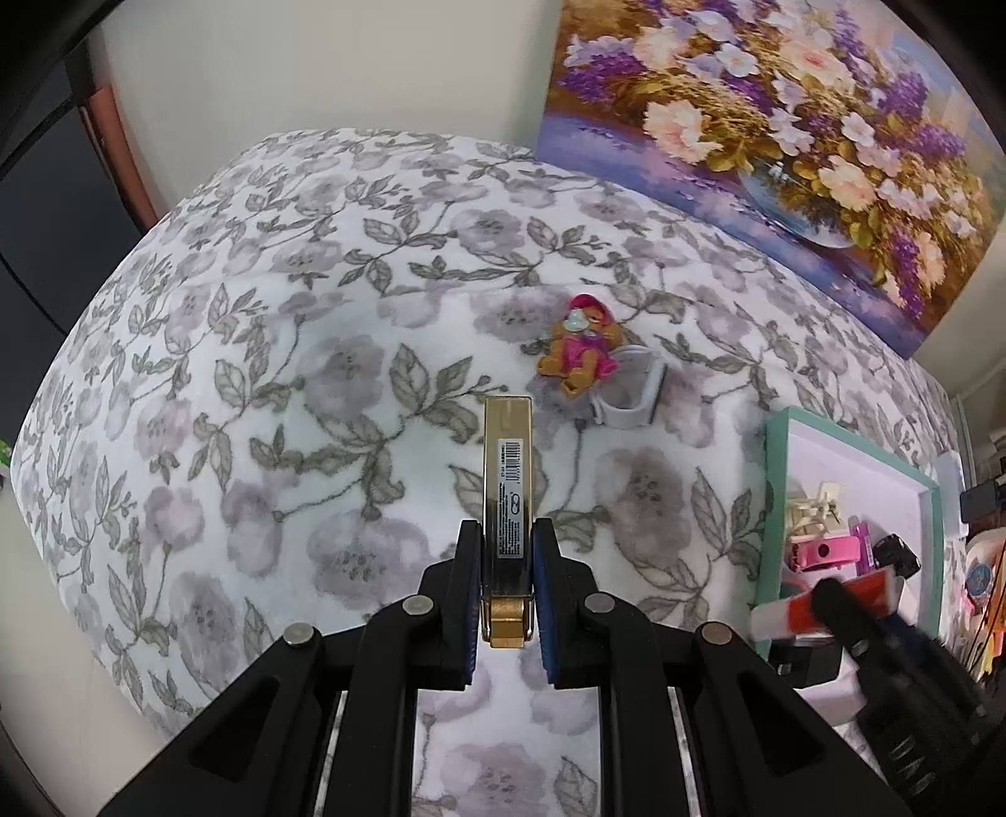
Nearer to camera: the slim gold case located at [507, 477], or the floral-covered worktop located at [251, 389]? The slim gold case
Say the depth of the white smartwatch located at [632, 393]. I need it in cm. 23.3cm
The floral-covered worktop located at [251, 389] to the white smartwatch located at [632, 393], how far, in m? 0.264m
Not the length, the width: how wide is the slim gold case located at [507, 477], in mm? 15mm
